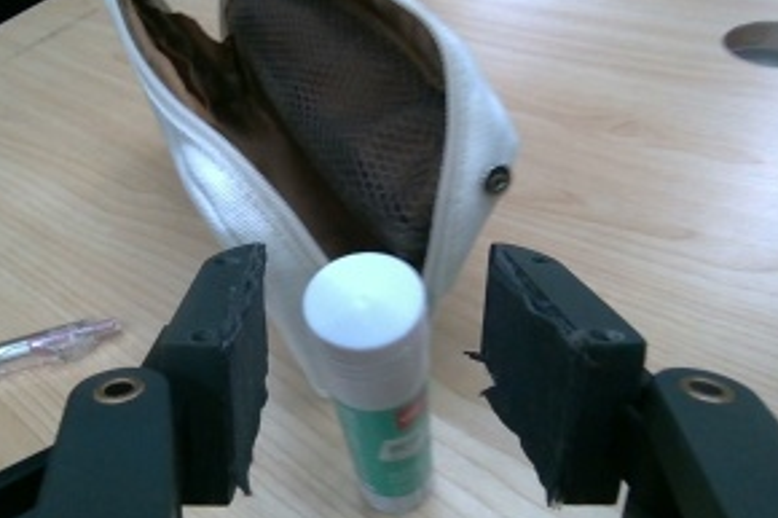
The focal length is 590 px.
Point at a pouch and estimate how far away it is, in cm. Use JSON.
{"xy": [344, 140], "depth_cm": 21.1}
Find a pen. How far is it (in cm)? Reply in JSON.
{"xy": [63, 342], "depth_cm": 24.8}
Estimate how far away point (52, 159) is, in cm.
35.0
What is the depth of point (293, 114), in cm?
24.4
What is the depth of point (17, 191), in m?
0.333
